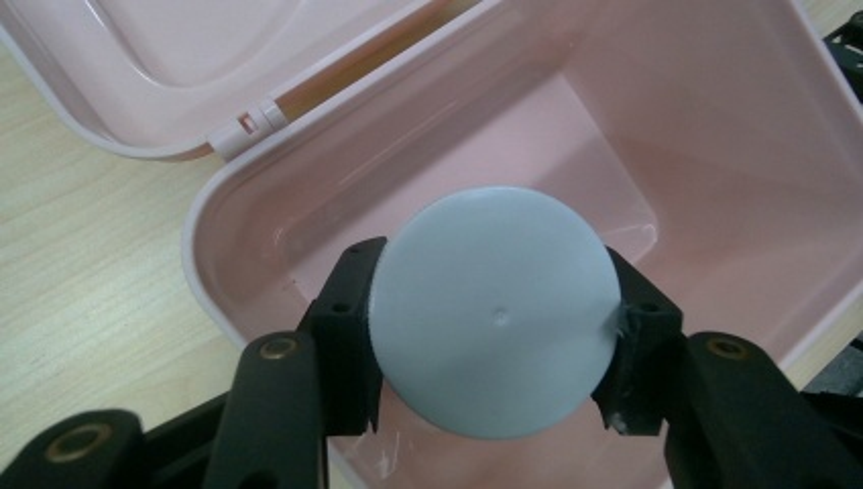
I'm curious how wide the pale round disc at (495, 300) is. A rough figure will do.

roughly 5 centimetres

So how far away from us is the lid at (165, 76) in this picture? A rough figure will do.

roughly 14 centimetres

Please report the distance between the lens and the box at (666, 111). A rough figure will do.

roughly 23 centimetres

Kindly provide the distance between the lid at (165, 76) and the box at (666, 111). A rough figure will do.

roughly 23 centimetres

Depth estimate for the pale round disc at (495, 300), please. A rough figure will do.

roughly 8 centimetres

